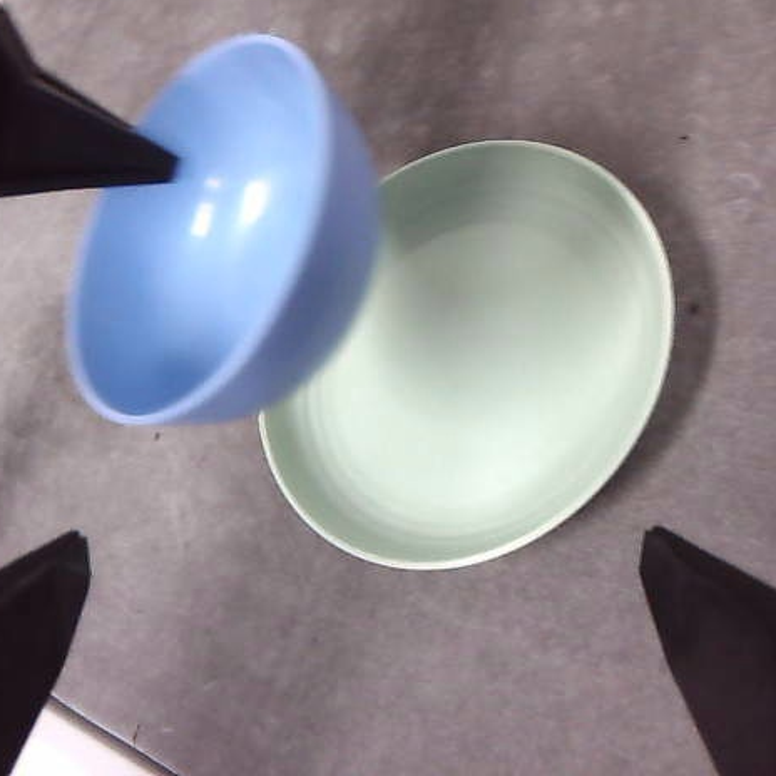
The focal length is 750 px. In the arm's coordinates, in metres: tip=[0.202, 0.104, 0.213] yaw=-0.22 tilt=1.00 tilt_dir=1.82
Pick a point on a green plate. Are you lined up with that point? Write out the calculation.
Green plate: pixel (490, 383)
Where the gripper would land, going straight down: (679, 669)
Offset right in the picture ≈ -0.054 m
Offset up in the picture ≈ 0.119 m
Picture right, in the arm's axes = (cos(yaw), sin(yaw)) = (cos(-0.22), sin(-0.22)) = (0.976, -0.218)
Picture up, in the arm's axes = (-sin(yaw), cos(yaw)) = (0.218, 0.976)
Move = offset right × picture right + offset up × picture up = -0.054 × (0.976, -0.218) + 0.119 × (0.218, 0.976) = (-0.027, 0.128) m
Target = tip + move = (0.202, 0.104) + (-0.027, 0.128) = (0.175, 0.232) m
Length of the move = √((-0.027)² + 0.128²) = 0.131 m
Lined up (within 0.02 m)? 0.131 ≥ 0.02, so no
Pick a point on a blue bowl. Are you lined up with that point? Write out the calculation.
Blue bowl: pixel (219, 286)
Where the gripper would land, going straight down: (679, 669)
Offset right in the picture ≈ -0.141 m
Offset up in the picture ≈ 0.156 m
Picture right, in the arm's axes = (cos(yaw), sin(yaw)) = (cos(-0.22), sin(-0.22)) = (0.976, -0.218)
Picture up, in the arm's axes = (-sin(yaw), cos(yaw)) = (0.218, 0.976)
Move = offset right × picture right + offset up × picture up = -0.141 × (0.976, -0.218) + 0.156 × (0.218, 0.976) = (-0.104, 0.183) m
Target = tip + move = (0.202, 0.104) + (-0.104, 0.183) = (0.098, 0.287) m
Length of the move = √((-0.104)² + 0.183²) = 0.210 m
Lined up (within 0.02 m)? 0.210 ≥ 0.02, so no
